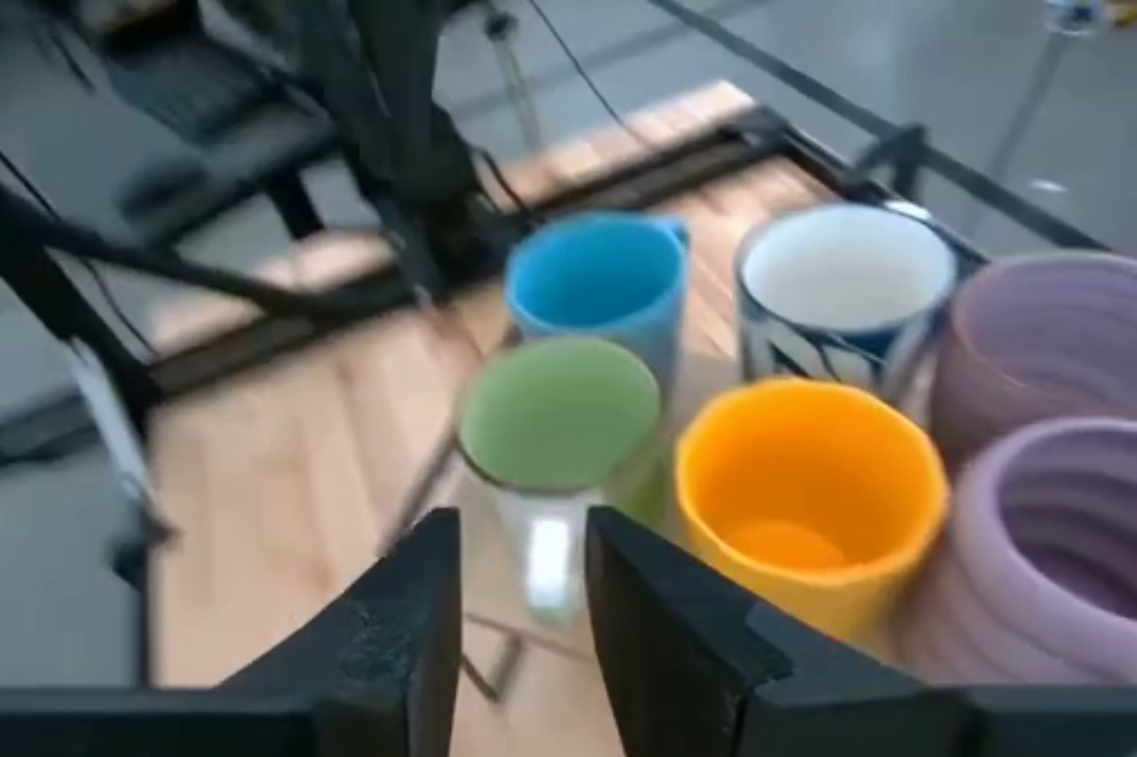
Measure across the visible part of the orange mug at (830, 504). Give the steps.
Actual size ~ 9.0 cm
Edges: (695, 420), (919, 560)
Size in pixels = sqrt((919 - 695)**2 + (560 - 420)**2) = 264 px
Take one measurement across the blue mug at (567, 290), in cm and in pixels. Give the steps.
Actual size ~ 8.9 cm
Edges: (505, 283), (682, 304)
Size in pixels = sqrt((682 - 505)**2 + (304 - 283)**2) = 178 px
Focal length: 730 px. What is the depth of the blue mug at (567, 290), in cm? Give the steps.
Depth = focal length * actual size / size in pixels = 730 * 8.9 / 178 = 36.5 cm
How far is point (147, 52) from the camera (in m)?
1.213
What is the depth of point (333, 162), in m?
0.993
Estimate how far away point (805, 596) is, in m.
0.245
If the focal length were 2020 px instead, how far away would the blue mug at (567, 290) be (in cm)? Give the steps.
Depth = focal length * actual size / size in pixels = 2020 * 8.9 / 178 = 101.0 cm
